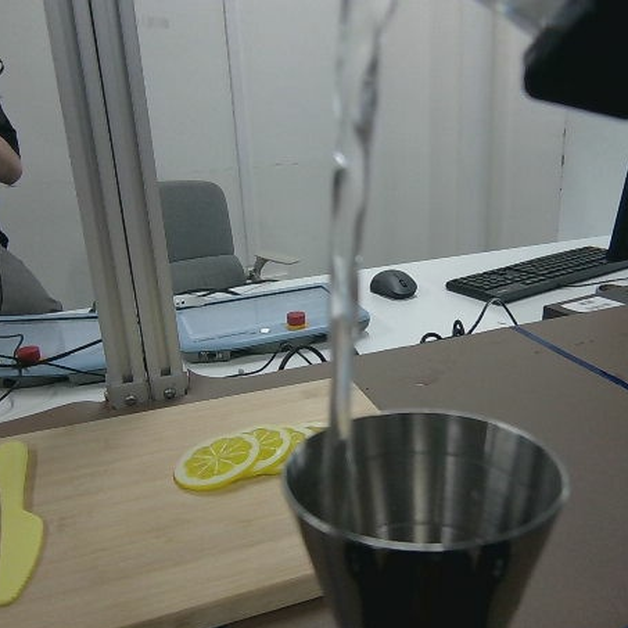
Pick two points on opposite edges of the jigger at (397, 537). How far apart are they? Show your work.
True span ≈ 5.4 cm
Edges: (302, 537), (546, 537)
Span in the image = 546 - 302 = 244 px
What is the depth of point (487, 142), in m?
2.558
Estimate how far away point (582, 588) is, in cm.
35.1
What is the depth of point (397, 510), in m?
0.174
